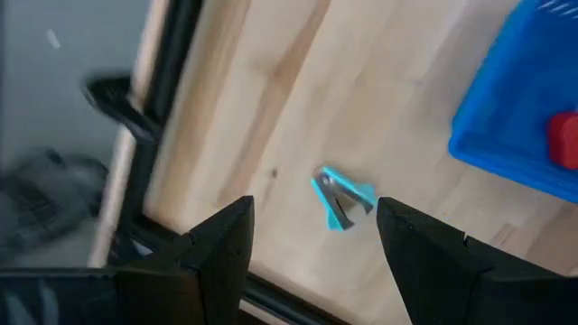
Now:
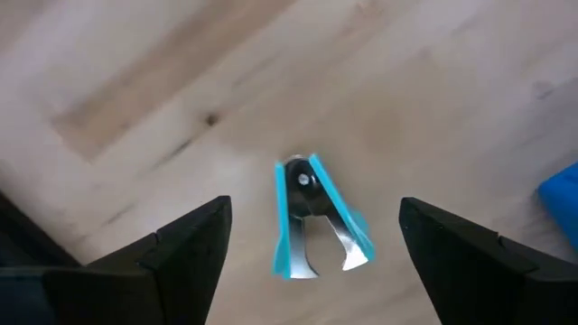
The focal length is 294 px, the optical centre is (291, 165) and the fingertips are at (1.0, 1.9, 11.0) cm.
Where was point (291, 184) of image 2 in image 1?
[321, 185]
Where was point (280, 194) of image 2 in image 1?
[318, 191]
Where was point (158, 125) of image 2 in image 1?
[254, 187]
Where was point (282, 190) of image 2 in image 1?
[318, 189]
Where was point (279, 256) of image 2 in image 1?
[329, 221]
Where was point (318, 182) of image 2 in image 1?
[333, 180]
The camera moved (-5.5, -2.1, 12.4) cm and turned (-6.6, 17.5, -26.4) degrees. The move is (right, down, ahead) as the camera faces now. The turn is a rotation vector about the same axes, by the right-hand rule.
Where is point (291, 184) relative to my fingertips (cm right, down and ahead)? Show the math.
In image 1: (321, 185)
Lens distortion: small
With the camera's turn undone = (321, 185) rotated by (6.6, -17.5, 26.4) degrees = (229, 143)
Shift in x = 229 - 291 = -62 px
Pixels from centre = 229 - 291 = -62 px
Depth = (focal length · move right - pixels from centre · move ahead) / shift = (294 · (-5.5) - (-62) · 12.4) / (-62) = (-1617 - (-768.8)) / (-62) = -848.2 / (-62) = 13.7 cm
Right of the camera = (x - centre x) · depth / focal length = (291 - 291) · 13.7 / 294 = 0.0 cm
Down from the camera = (y - centre y) · depth / focal length = (184 - 165) · 13.7 / 294 = 0.9 cm
From the fingertips = (right, down, depth) - fingertips = (0.0, 0.9, 13.7) - (1.0, 1.9, 11.0) = (-1.0, -1.0, 2.7) cm
Would closing now pinch that exact spot? no
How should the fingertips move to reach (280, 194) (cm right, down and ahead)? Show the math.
In image 1: (318, 191)
Lens distortion: small
With the camera's turn undone = (318, 191) rotated by (6.6, -17.5, 26.4) degrees = (223, 147)
Shift in x = 223 - 280 = -57 px
Pixels from centre = 223 - 291 = -68 px
Depth = (focal length · move right - pixels from centre · move ahead) / shift = (294 · (-5.5) - (-68) · 12.4) / (-57) = (-1617 - (-843.2)) / (-57) = -773.8 / (-57) = 13.6 cm
Right of the camera = (x - centre x) · depth / focal length = (280 - 291) · 13.6 / 294 = -0.5 cm
Down from the camera = (y - centre y) · depth / focal length = (194 - 165) · 13.6 / 294 = 1.3 cm
From the fingertips = (right, down, depth) - fingertips = (-0.5, 1.3, 13.6) - (1.0, 1.9, 11.0) = (-1.5, -0.6, 2.6) cm
Would closing now pinch that exact spot? no
